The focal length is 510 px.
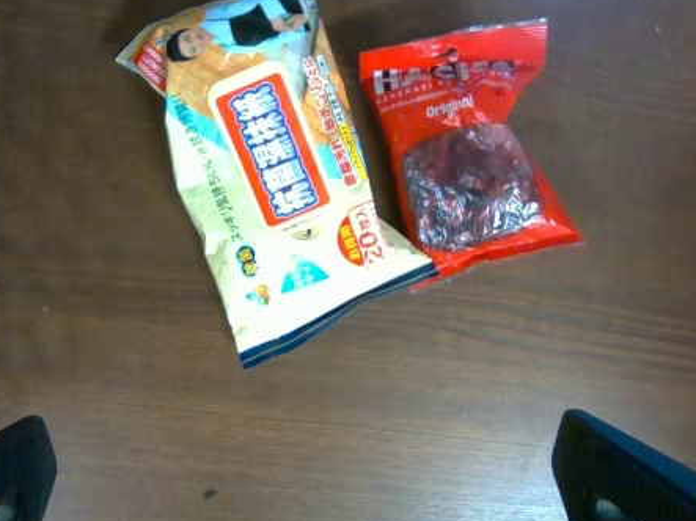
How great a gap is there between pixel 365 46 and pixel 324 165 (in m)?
0.101

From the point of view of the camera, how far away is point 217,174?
1.012ft

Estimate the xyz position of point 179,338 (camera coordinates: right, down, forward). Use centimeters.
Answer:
(-11.2, 5.2, 33.1)

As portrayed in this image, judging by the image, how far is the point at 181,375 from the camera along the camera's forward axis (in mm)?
331

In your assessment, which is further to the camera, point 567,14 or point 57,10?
point 567,14

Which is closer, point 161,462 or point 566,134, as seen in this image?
point 161,462

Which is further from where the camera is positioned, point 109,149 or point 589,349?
point 589,349

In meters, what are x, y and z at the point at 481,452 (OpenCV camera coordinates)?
(0.093, 0.135, 0.365)

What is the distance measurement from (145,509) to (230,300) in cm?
15.2

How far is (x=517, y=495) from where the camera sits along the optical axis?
1.211 ft

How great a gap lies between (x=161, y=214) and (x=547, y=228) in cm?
24.7

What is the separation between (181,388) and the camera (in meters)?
0.331

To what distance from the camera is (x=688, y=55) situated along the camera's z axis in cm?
39.4

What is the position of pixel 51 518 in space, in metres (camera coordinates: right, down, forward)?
(-0.194, 0.169, 0.316)

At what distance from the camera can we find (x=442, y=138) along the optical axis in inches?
12.97

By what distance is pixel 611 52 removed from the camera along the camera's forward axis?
38.4cm

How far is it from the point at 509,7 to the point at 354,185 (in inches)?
7.27

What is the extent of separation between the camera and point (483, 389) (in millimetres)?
366

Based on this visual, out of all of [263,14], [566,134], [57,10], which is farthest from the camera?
[566,134]

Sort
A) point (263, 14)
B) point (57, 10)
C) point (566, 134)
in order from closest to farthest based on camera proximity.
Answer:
point (263, 14), point (57, 10), point (566, 134)

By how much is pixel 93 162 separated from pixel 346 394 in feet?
0.753

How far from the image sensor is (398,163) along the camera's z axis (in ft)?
1.102

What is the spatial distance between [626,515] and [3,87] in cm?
38.6
